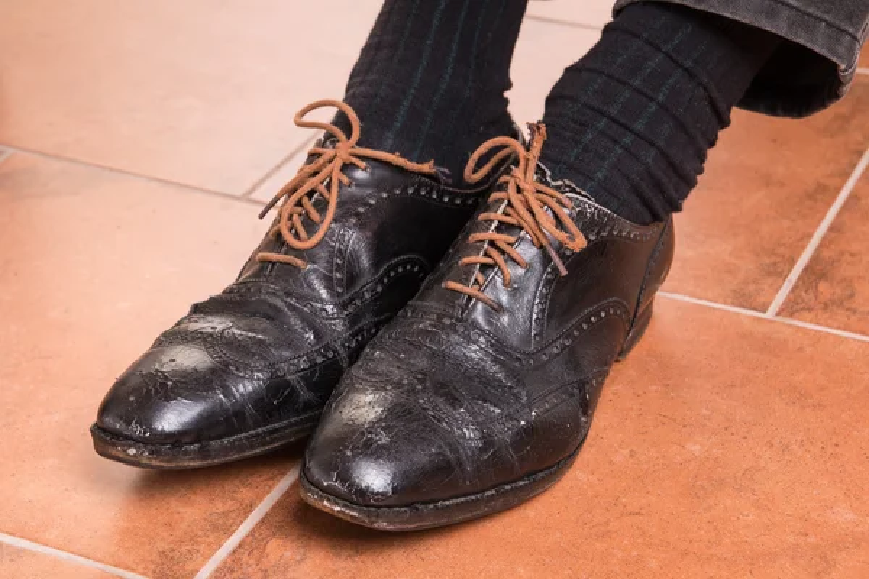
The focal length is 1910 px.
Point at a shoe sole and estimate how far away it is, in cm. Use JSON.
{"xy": [462, 503], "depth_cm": 97.5}
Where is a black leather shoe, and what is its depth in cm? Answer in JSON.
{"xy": [288, 310], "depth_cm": 103.9}
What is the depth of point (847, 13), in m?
1.019
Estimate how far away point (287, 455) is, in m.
1.058
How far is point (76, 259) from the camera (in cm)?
125.4
